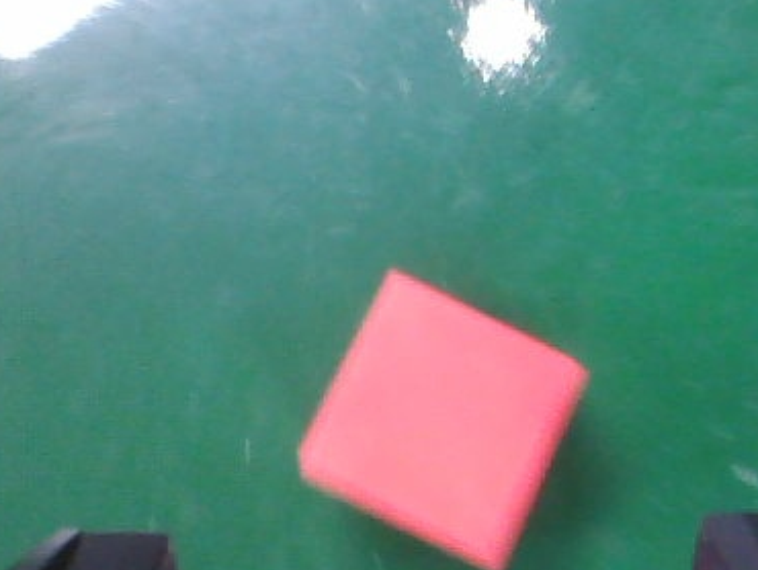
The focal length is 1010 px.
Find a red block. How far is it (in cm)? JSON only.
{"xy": [445, 419], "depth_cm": 17.1}
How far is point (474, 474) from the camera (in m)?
0.170
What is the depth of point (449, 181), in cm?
20.9
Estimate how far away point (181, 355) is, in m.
0.208
